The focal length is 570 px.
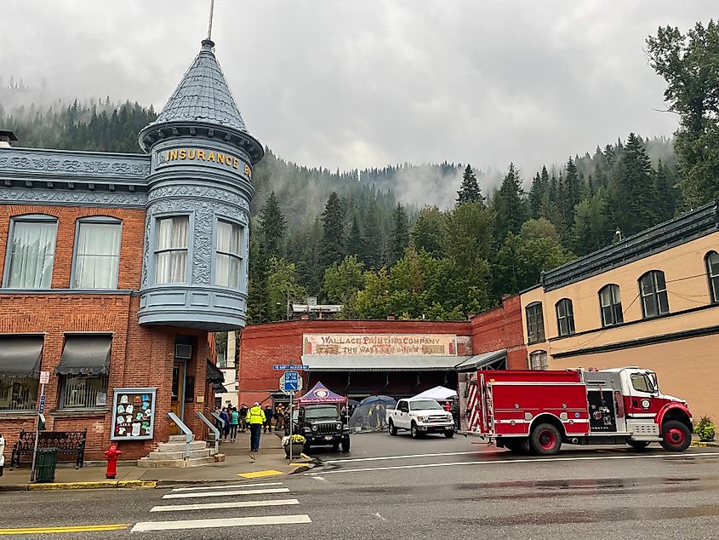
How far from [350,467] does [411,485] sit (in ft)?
16.4

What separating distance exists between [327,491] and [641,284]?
21276mm

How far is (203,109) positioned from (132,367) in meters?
8.12

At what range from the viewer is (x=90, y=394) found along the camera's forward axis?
1655 cm

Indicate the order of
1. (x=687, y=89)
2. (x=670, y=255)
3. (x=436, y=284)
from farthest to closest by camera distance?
(x=436, y=284), (x=687, y=89), (x=670, y=255)

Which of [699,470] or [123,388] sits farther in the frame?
[123,388]

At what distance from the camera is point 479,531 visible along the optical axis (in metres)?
7.09

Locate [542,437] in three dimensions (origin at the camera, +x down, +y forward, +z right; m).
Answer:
(5.13, 17.42, 5.61)

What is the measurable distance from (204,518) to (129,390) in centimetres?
904

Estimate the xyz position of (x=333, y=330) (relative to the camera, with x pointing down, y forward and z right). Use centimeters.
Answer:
(450, 4266, -192)

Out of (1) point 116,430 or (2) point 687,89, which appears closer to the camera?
(1) point 116,430

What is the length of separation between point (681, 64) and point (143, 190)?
41236 millimetres

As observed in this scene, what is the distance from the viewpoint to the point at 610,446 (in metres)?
20.8

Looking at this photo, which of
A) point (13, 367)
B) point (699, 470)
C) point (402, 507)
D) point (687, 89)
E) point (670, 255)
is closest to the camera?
point (402, 507)

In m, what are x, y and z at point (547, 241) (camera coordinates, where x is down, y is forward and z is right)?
(-3.45, 68.69, 22.73)

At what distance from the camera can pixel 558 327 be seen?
3312 centimetres

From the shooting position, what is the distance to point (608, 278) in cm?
2892

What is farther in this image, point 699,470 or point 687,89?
point 687,89

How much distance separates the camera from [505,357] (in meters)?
38.4

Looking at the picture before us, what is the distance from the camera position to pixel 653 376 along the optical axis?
18312mm

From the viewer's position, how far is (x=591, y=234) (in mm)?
78875

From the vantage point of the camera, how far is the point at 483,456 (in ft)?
57.5

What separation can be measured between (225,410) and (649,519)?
27214 millimetres
